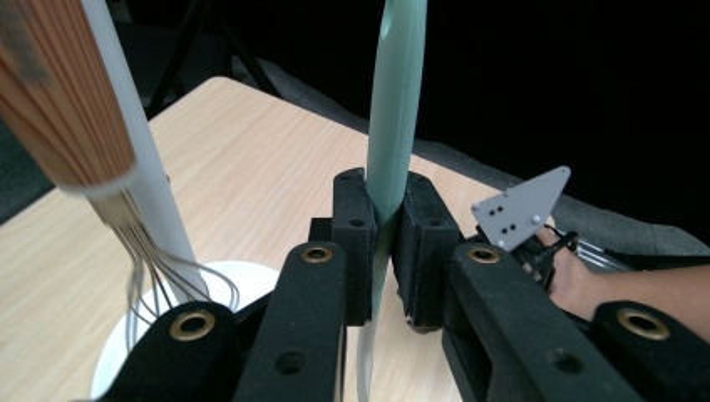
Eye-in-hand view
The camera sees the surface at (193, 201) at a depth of 18 inches.
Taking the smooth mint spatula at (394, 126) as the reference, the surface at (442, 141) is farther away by 54 inches.
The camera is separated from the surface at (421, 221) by 3 inches.
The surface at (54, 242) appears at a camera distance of 16 inches.
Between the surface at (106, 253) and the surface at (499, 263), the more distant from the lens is the surface at (106, 253).
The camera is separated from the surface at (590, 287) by 13 inches.
